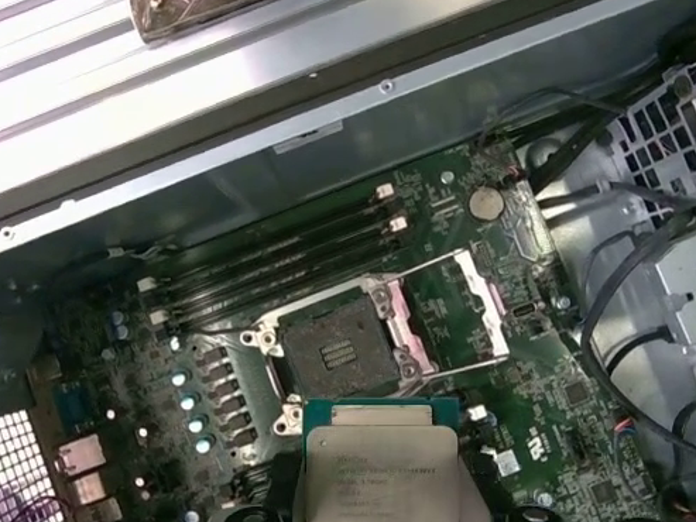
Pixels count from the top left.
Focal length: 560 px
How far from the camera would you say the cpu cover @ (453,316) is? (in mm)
331 mm
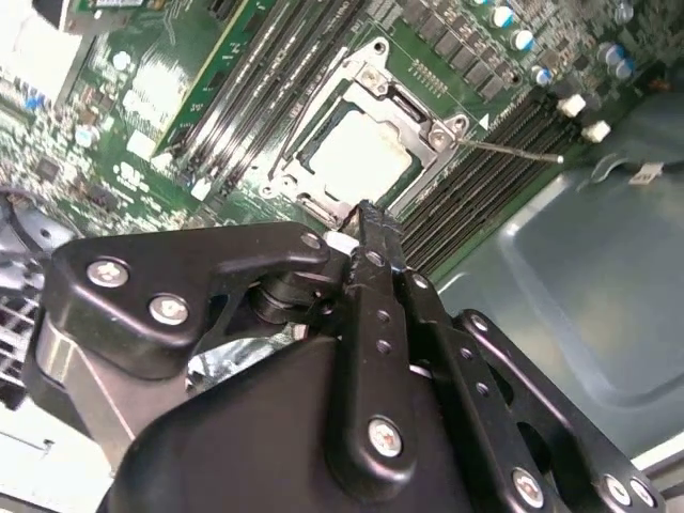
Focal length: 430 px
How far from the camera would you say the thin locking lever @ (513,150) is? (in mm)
223 mm
